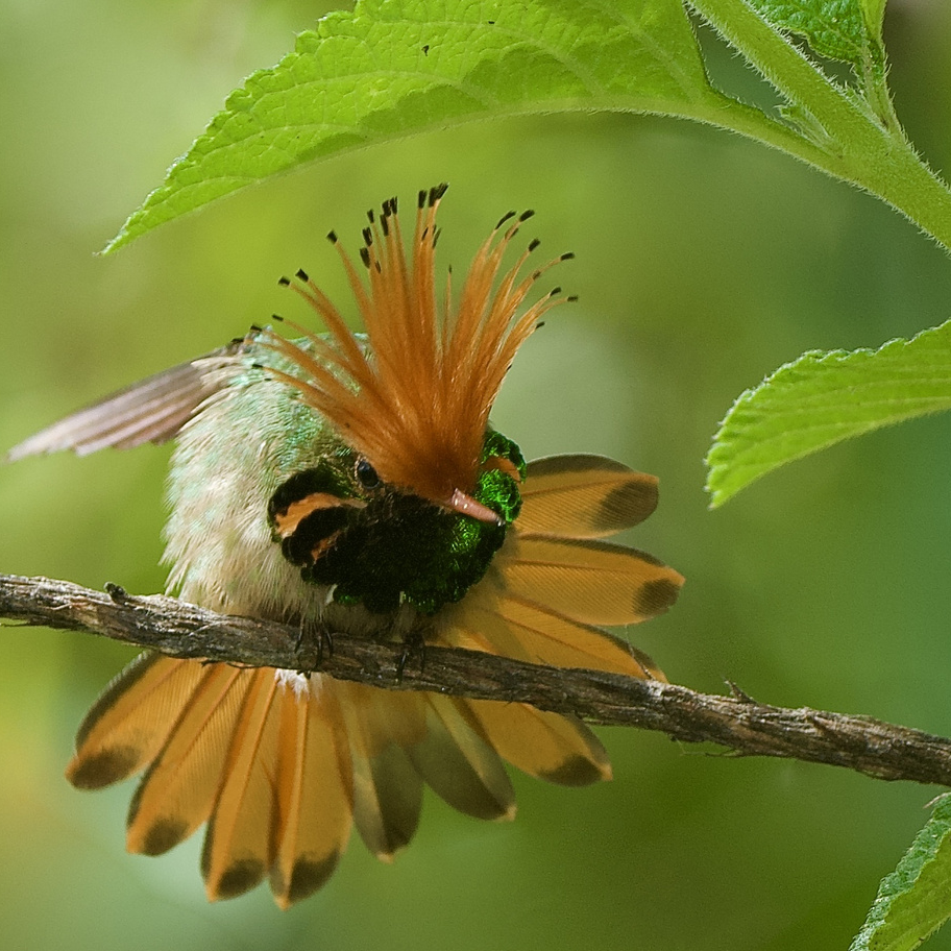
The spot at column 217, row 283 sits deeper in the scene than the spot at column 885, row 939, by 11 centimeters.
The spot at column 540, row 864 sits deeper in the scene than the spot at column 245, row 798, by 5 centimeters.
By my estimate, the hummingbird at pixel column 362, row 559 is 15 centimeters from the camera.
From the hummingbird at pixel column 362, row 559 to the spot at column 217, row 283 it is 7 centimeters.
